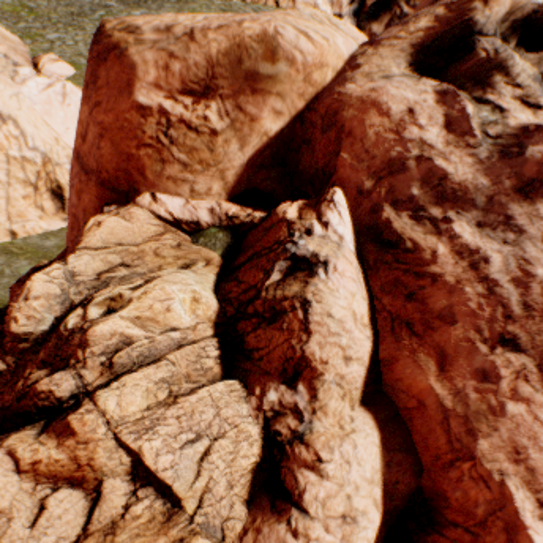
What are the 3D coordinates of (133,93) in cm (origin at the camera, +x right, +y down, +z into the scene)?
(-199, -247, 765)

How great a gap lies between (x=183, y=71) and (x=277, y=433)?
17.0 ft

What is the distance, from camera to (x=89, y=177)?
329 inches

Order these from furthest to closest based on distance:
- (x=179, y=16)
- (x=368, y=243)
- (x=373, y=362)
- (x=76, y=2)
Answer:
(x=76, y=2), (x=179, y=16), (x=368, y=243), (x=373, y=362)

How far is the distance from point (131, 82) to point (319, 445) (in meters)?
5.74

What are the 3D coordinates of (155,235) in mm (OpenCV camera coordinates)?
(-1687, -460, 7415)

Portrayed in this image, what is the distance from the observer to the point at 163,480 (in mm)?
5601

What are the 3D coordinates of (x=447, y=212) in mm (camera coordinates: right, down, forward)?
(2239, -700, 6689)

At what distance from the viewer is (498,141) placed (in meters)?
6.93

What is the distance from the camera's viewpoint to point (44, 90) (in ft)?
86.9

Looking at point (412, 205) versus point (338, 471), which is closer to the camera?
point (338, 471)

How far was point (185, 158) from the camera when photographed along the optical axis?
781 centimetres

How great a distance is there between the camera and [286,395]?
6.16 metres

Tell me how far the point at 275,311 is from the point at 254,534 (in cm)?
265

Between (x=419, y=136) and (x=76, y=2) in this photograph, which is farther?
(x=76, y=2)

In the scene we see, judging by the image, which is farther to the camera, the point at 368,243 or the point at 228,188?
the point at 228,188

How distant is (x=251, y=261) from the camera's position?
6.92 meters

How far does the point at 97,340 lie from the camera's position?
5.81 meters

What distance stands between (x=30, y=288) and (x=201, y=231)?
263 centimetres

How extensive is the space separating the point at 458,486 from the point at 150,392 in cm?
377

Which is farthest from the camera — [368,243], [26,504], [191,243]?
[191,243]

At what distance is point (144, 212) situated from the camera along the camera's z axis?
761 cm

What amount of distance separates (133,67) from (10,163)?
50.3ft
